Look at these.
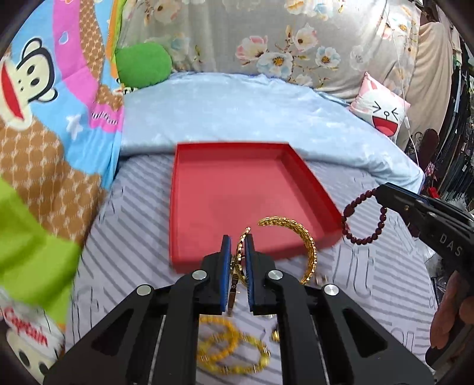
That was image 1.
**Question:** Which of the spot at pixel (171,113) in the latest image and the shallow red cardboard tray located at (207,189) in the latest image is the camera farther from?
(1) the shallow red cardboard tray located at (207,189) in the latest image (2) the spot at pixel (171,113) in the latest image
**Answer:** (2) the spot at pixel (171,113) in the latest image

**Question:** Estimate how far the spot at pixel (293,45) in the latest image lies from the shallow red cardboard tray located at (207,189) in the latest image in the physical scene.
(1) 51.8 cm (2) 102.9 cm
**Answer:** (2) 102.9 cm

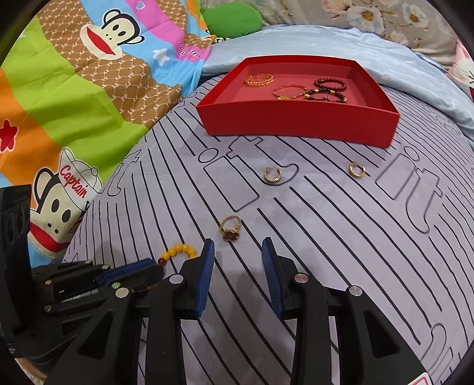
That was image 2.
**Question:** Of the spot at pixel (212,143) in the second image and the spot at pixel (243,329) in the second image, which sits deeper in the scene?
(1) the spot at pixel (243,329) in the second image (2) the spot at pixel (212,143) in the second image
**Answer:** (2) the spot at pixel (212,143) in the second image

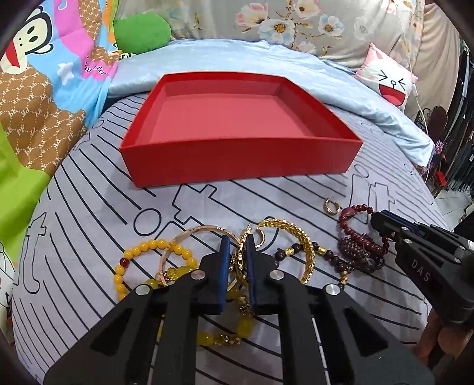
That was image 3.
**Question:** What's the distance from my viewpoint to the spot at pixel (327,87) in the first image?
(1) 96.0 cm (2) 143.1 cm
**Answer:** (1) 96.0 cm

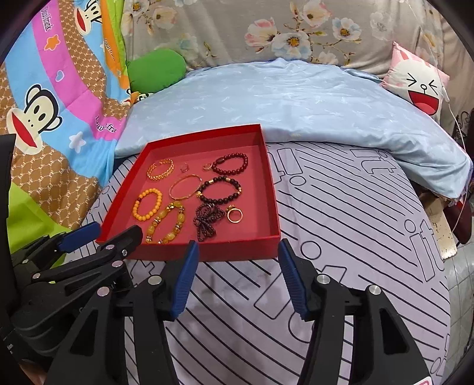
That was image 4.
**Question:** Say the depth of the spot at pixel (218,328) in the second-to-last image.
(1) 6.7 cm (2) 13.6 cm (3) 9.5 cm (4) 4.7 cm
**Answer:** (3) 9.5 cm

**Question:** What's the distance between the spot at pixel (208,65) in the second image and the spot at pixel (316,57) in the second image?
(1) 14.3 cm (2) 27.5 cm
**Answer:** (2) 27.5 cm

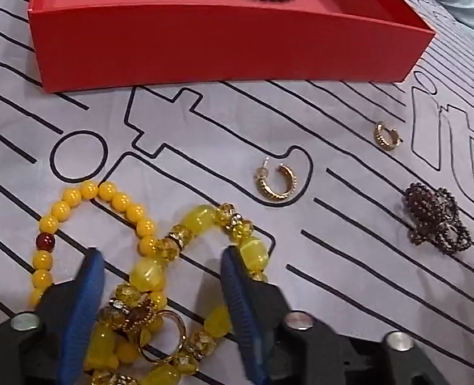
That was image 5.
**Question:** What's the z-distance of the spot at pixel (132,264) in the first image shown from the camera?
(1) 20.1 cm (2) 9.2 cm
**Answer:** (1) 20.1 cm

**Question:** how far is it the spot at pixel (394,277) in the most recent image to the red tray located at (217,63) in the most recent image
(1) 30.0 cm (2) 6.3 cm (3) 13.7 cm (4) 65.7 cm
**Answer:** (3) 13.7 cm

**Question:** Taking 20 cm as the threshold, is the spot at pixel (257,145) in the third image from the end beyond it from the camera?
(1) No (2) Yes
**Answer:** (1) No

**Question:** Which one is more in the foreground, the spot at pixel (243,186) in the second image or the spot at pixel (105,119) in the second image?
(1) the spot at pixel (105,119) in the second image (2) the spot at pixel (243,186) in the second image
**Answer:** (2) the spot at pixel (243,186) in the second image

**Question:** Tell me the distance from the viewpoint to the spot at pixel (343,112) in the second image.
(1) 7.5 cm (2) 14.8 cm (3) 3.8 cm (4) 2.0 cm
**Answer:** (2) 14.8 cm

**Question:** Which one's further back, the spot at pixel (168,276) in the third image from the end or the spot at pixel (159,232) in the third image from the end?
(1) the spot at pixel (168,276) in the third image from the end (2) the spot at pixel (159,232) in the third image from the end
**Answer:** (2) the spot at pixel (159,232) in the third image from the end

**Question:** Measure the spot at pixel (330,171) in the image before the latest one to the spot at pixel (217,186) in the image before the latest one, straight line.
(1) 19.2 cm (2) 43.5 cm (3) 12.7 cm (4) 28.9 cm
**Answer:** (1) 19.2 cm

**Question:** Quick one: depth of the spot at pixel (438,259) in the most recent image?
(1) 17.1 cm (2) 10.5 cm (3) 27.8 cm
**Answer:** (1) 17.1 cm

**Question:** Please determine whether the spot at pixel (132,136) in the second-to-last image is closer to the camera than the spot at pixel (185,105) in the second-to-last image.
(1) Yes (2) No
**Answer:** (1) Yes

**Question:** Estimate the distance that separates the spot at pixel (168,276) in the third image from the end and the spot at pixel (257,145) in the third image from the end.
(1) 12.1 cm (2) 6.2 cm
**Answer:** (1) 12.1 cm

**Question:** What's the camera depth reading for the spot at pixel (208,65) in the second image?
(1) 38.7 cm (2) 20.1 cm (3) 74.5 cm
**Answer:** (1) 38.7 cm

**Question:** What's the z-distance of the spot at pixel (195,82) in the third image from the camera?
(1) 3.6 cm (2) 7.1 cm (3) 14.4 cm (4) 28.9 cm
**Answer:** (4) 28.9 cm

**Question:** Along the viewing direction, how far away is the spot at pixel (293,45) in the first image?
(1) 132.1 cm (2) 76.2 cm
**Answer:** (2) 76.2 cm

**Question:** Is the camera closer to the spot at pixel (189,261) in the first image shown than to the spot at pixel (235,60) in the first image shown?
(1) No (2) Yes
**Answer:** (2) Yes

